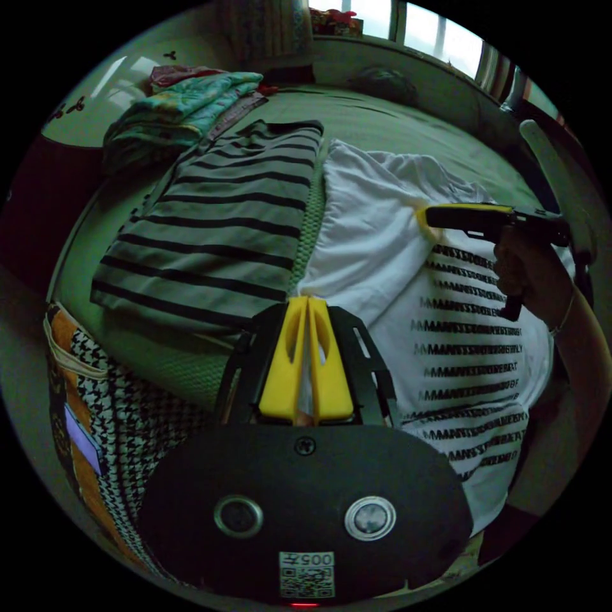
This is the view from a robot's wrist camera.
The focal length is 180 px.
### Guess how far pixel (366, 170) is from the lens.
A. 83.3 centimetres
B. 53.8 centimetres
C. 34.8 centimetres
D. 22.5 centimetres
D

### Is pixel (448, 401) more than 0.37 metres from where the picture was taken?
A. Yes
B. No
B

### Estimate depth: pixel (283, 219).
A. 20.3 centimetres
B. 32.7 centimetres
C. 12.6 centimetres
A

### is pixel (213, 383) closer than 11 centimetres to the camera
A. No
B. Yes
A

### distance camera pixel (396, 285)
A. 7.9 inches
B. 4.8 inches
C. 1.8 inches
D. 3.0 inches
A

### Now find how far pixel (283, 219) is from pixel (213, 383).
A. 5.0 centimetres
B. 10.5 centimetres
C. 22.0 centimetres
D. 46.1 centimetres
C

